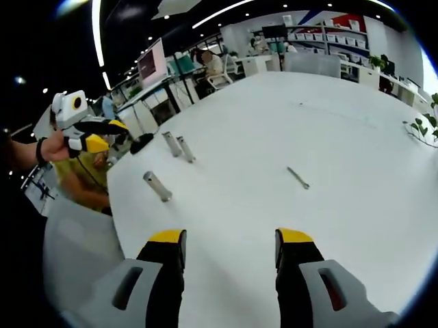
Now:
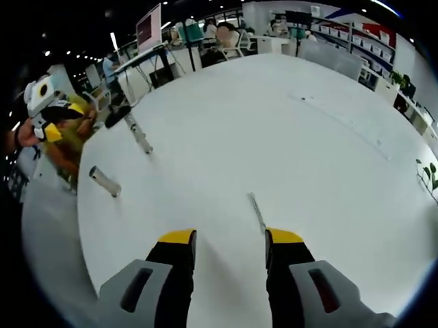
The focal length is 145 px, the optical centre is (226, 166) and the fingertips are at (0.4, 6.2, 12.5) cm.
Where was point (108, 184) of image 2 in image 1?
[162, 187]
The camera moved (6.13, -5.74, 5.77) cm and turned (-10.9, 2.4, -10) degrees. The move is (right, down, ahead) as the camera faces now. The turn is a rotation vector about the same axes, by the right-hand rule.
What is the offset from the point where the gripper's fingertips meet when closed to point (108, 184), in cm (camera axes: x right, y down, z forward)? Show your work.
Match in image 1: (162, 187)
Lens distortion: too large to triangulate
Depth by eye ≈ 16.8 cm
Right of the camera ≈ -18.2 cm
Down from the camera ≈ 2.8 cm
Offset = (right, down, depth) − fingertips = (-18.2, 2.8, 16.8) − (0.4, 6.2, 12.5) = (-18.6, -3.4, 4.3) cm
Between the fingers? no
